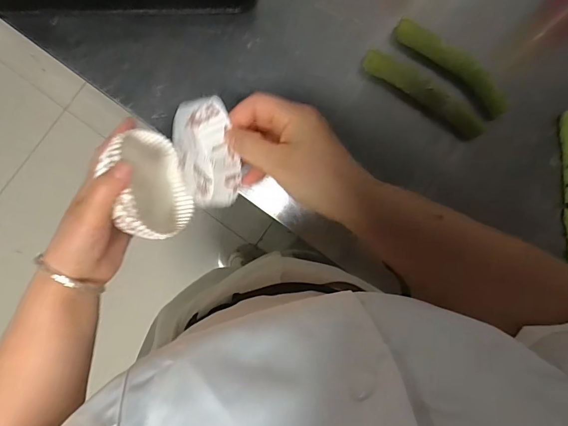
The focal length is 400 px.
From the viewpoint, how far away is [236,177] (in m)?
0.342

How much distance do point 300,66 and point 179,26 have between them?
0.599 feet

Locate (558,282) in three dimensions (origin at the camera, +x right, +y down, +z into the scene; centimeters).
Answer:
(20.2, 5.1, 29.0)

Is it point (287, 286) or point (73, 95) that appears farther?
point (73, 95)

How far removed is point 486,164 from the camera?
0.605 meters

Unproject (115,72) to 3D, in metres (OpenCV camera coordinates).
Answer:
(-0.241, -0.201, 0.565)

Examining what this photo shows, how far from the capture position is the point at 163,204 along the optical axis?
0.429m

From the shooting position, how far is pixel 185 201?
0.422 m

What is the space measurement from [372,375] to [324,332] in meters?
0.037

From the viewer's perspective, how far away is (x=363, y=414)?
7.11 inches

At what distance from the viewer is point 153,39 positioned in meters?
0.566

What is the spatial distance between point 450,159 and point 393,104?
12.3 cm

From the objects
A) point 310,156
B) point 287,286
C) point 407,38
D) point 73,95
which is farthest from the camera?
point 73,95

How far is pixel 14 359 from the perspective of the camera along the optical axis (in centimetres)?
32.8

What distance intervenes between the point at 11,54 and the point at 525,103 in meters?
1.627

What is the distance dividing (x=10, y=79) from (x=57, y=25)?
1.197 m

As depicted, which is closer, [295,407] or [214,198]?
[295,407]

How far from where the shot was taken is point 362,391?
192 mm

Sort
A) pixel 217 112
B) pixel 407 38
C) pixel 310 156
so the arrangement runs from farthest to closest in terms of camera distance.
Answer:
pixel 407 38
pixel 217 112
pixel 310 156

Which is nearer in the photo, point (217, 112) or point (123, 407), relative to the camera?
point (123, 407)

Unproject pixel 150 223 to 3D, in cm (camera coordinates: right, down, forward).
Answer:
(-14.7, 1.2, 43.7)

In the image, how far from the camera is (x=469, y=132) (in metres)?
0.585

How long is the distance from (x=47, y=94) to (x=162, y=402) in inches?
62.21
